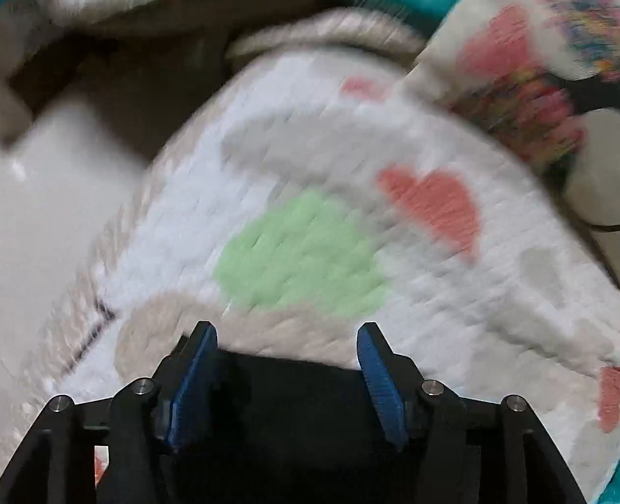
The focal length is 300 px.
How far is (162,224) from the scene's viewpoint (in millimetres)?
182

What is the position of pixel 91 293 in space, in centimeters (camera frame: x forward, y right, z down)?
(16.2, -14.4, 2.9)

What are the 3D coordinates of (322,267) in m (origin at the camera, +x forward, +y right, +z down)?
(0.181, 0.007, 0.009)

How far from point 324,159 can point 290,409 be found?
0.165 meters

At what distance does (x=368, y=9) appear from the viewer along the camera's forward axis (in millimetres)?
266

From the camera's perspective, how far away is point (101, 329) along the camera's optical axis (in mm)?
149

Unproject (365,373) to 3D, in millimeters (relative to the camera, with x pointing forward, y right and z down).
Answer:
(107, 22, 46)

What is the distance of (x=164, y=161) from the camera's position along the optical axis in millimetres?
218

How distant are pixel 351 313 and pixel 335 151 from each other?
4.63 inches

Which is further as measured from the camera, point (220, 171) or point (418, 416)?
point (220, 171)

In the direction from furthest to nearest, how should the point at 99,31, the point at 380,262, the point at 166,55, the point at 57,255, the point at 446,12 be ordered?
the point at 166,55 → the point at 57,255 → the point at 99,31 → the point at 446,12 → the point at 380,262

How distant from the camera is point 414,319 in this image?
18.0cm

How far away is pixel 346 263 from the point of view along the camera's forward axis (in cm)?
18.4

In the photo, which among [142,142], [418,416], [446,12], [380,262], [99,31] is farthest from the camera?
[142,142]

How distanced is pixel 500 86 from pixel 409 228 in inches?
6.68

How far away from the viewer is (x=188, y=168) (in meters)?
0.203

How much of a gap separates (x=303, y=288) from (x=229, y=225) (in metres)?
0.061

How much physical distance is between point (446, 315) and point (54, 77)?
1.144 metres

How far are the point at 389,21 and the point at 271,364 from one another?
14.34 inches

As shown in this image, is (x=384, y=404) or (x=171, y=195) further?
(x=171, y=195)

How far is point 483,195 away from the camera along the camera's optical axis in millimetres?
227

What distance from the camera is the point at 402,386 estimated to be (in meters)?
0.079

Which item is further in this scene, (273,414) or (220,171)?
(220,171)
